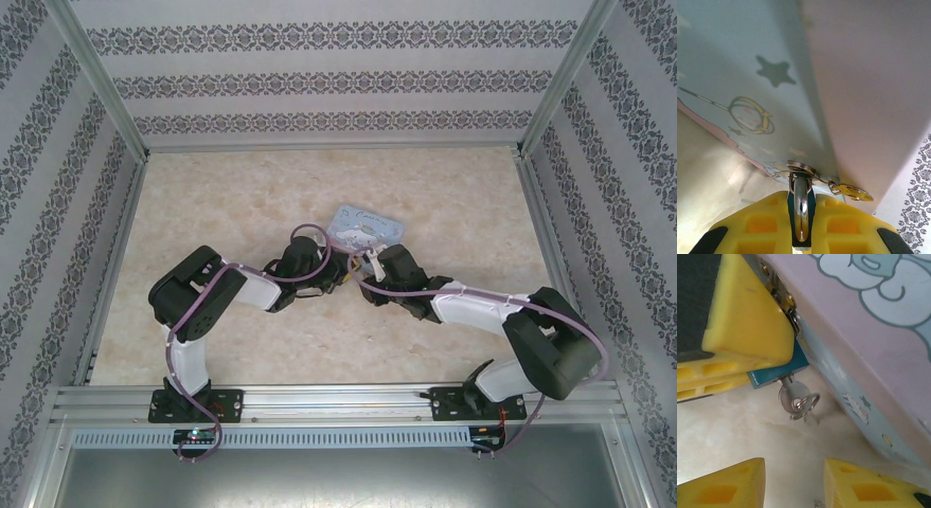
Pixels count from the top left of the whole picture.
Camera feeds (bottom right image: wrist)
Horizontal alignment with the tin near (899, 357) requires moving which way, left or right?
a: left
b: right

b: right

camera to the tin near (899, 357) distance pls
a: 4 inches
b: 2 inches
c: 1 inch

b: 2 inches

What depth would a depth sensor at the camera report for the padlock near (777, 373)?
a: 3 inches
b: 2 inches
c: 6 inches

a: 3 inches

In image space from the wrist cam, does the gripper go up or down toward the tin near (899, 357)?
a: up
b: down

a: up

